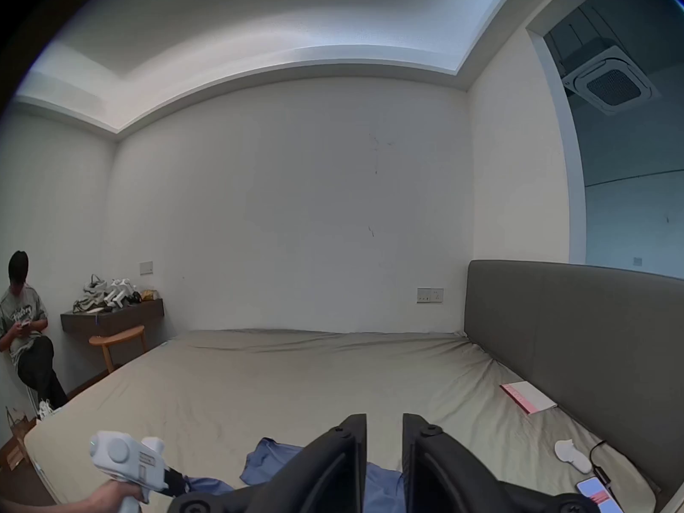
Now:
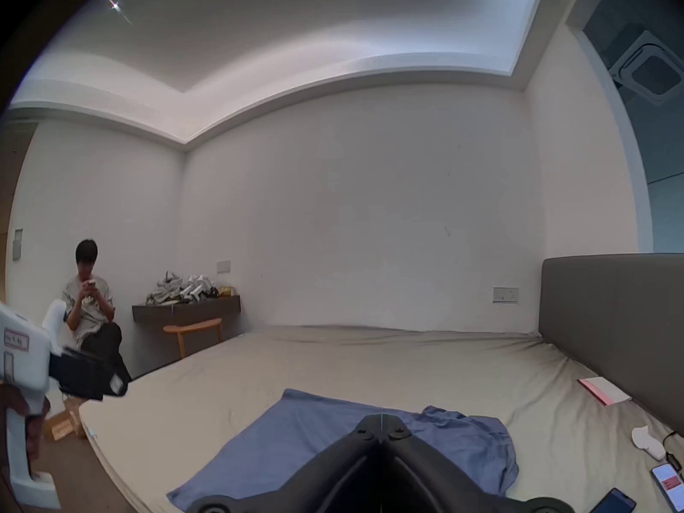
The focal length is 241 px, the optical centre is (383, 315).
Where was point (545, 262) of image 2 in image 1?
[472, 263]
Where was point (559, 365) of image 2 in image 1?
[483, 368]
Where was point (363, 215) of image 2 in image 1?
[285, 213]
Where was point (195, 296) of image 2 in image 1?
[118, 303]
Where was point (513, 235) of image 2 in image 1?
[440, 236]
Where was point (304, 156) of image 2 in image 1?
[231, 149]
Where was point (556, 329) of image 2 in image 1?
[482, 331]
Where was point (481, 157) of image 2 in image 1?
[413, 155]
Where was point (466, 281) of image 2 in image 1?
[390, 282]
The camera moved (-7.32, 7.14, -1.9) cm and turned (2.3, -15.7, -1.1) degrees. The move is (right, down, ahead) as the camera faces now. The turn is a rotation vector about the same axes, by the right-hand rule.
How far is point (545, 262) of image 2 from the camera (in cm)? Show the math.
In image 1: (472, 263)
Lens distortion: too large to triangulate
Depth by eye ≈ 125.1 cm
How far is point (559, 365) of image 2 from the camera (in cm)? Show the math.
In image 1: (483, 368)
Lens distortion: too large to triangulate
Depth by eye ≈ 88.5 cm
